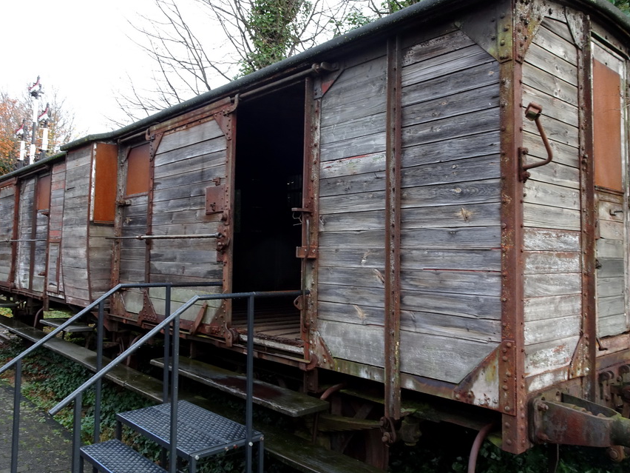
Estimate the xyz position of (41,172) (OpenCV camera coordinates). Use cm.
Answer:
(-491, -115, 897)

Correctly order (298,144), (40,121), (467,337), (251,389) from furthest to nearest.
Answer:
(40,121) > (298,144) > (251,389) > (467,337)

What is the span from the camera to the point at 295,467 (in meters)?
3.29

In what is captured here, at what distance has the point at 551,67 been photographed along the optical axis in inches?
113

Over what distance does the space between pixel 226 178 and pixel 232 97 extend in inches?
30.3

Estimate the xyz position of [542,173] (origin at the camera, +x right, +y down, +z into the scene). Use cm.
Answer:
(129, -36, 273)

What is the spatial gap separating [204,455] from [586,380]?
7.77 feet

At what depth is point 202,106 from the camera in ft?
16.7

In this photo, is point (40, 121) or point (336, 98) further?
point (40, 121)

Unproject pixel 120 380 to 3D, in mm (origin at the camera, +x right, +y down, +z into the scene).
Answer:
(-2048, 1515, 5309)

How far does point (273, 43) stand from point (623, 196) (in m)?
10.4

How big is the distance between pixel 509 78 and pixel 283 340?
2.57 m

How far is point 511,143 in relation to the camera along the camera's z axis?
2.54 m

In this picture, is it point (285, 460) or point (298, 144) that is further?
point (298, 144)

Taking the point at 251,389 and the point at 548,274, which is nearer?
the point at 548,274

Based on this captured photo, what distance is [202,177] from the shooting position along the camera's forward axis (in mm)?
5017

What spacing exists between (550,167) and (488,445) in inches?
98.6

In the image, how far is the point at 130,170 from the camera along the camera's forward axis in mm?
6497

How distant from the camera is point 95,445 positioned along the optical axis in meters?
3.39

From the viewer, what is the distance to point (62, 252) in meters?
7.32

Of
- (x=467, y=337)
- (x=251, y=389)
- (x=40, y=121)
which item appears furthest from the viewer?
(x=40, y=121)

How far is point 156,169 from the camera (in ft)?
19.1

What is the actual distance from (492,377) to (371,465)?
131cm
